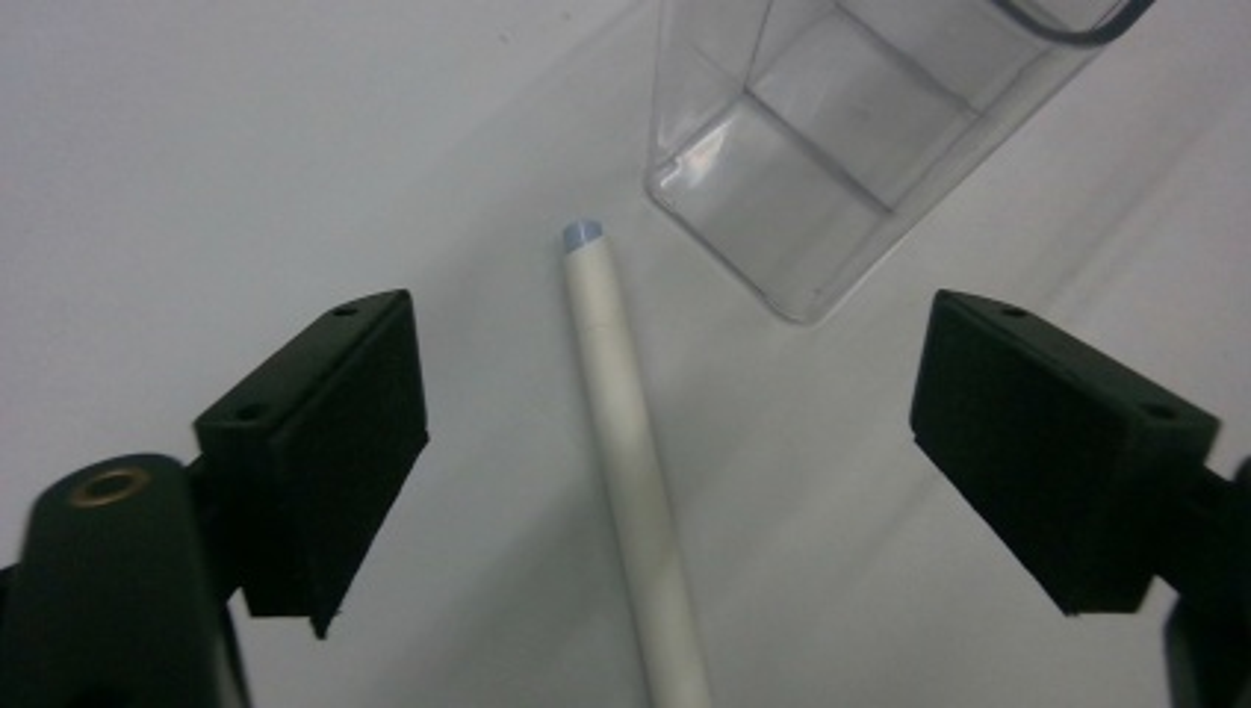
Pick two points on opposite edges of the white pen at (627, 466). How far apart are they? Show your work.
True size ≈ 1.3 cm
Edges: (604, 472), (659, 460)
Size in pixels = sqrt((659 - 604)^2 + (472 - 460)^2) = 56 px
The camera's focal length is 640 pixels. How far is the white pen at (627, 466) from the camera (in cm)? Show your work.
Distance from the camera = focal length * true size / size in pixels = 640 * 1.3 / 56 = 14.9 cm
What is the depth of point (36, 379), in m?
0.159
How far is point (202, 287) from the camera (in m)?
0.166
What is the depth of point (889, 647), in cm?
14.5
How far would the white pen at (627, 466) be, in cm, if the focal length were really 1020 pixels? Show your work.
Distance from the camera = focal length * true size / size in pixels = 1020 * 1.3 / 56 = 23.7 cm
